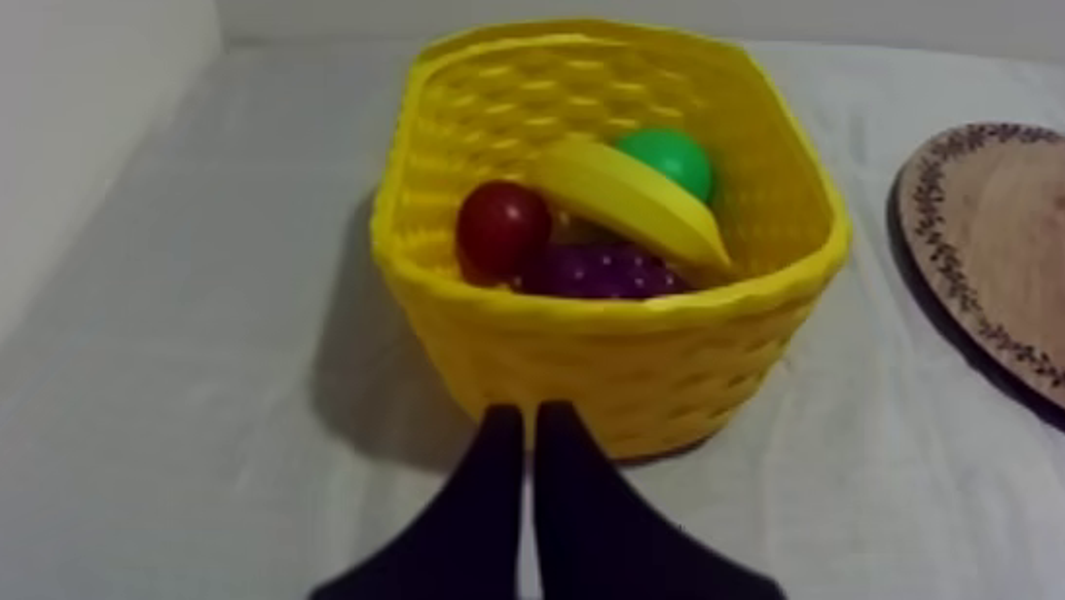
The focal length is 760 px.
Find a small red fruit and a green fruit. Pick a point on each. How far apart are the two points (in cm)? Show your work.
Small red fruit: pixel (501, 225), depth ≈ 40.2 cm
Green fruit: pixel (664, 160), depth ≈ 39.7 cm
Gap across the image ≈ 9.4 cm
Depth gap = 40.2 − 39.7 = 0.5 cm
Total distance = √(gap across the image² + depth gap²) = √(9.4² + 0.5²) = 9.4 cm
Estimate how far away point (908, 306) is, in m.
0.39
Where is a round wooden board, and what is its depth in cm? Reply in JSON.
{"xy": [1044, 277], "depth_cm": 38.7}
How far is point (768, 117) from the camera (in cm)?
35.8
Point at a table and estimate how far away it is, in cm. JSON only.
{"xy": [148, 376], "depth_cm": 38.0}
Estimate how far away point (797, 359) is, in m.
0.37
